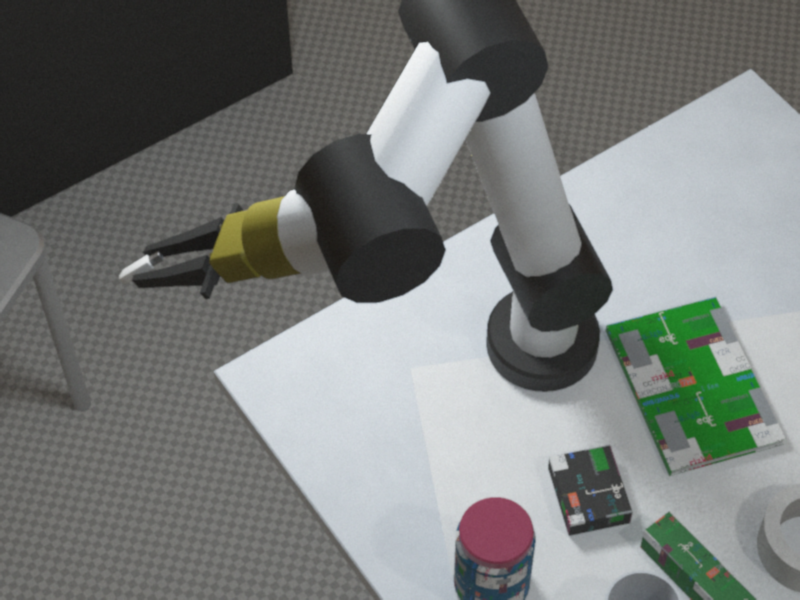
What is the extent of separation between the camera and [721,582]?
180.4 cm

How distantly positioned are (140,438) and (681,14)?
135.7 cm

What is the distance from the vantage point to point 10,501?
9.090 ft

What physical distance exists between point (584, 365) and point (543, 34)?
4.871ft

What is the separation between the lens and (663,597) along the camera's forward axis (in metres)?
1.78

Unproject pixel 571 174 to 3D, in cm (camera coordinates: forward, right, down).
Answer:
(216.5, 21.6, -15.8)

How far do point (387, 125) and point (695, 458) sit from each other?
64.7cm

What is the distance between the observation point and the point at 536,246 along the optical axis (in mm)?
1777

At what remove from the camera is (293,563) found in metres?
2.71

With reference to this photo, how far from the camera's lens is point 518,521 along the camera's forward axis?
1.75 m

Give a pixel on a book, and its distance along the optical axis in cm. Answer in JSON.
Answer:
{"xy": [694, 386], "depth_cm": 197.4}

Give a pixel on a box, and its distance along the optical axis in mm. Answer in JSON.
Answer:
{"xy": [589, 490], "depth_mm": 1883}

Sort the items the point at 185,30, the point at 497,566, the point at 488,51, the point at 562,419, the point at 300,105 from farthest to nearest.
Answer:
1. the point at 300,105
2. the point at 185,30
3. the point at 562,419
4. the point at 497,566
5. the point at 488,51

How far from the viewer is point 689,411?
1956mm

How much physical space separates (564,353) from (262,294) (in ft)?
3.63

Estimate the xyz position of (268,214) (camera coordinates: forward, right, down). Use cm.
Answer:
(150.9, -11.5, -7.5)

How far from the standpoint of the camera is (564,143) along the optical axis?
3178 mm

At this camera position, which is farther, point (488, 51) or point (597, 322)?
point (597, 322)

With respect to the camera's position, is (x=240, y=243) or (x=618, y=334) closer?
(x=240, y=243)
